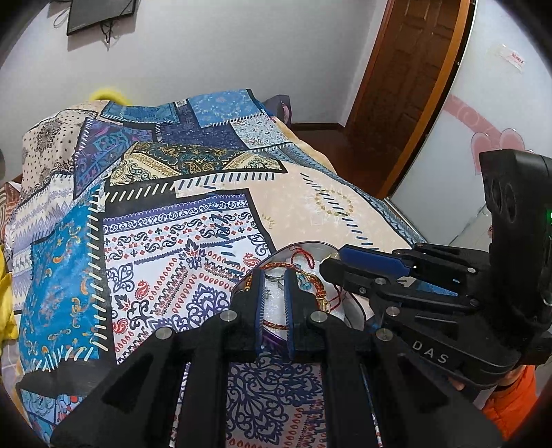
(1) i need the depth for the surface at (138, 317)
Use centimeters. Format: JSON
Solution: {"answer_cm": 13.3}
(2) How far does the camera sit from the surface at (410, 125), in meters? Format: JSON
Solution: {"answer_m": 1.342}
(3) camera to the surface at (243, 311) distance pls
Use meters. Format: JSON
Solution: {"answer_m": 0.084}
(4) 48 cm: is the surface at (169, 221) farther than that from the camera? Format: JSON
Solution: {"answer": false}
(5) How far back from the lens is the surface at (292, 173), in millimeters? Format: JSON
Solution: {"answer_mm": 306}
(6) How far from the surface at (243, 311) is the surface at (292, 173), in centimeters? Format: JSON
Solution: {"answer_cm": 25.0}
